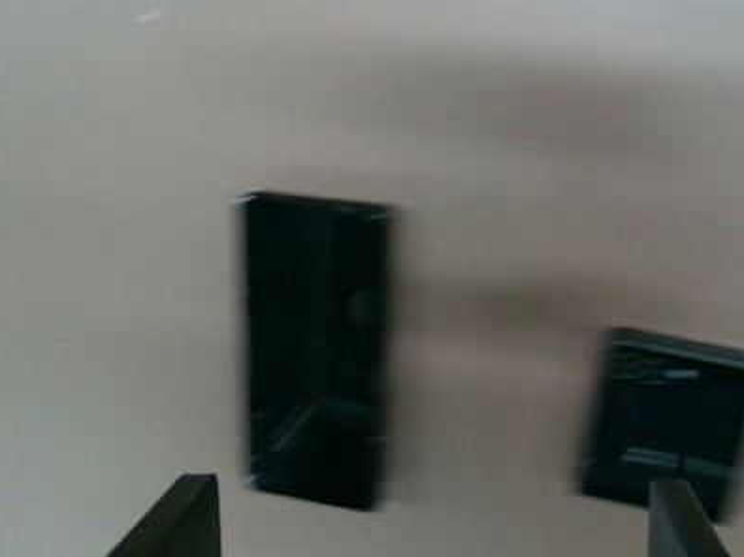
- Please estimate how far the small black phone at pixel column 671, row 424 lies ahead of the gripper tips along its pointing axis. (Unit: centimeters) Just the number.
= 15.6
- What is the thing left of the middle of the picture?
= It is a dark, glossy rectangular object that looks like a phone.
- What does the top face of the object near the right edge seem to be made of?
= Glass or shiny plastic.
- How far across, left or right, is the small black phone at pixel column 671, row 424 from the jaws (centimeters)? Just the number. Use signs: + is left.
= -9.4
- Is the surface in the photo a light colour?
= Yes, it is.
